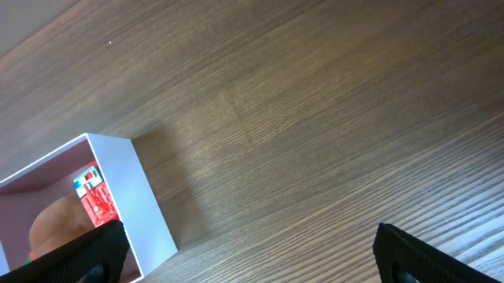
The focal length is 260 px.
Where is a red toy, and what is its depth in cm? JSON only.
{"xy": [91, 188], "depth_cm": 33.4}
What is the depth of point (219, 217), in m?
0.372
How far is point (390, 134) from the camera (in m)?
0.344
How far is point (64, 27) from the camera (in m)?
0.450
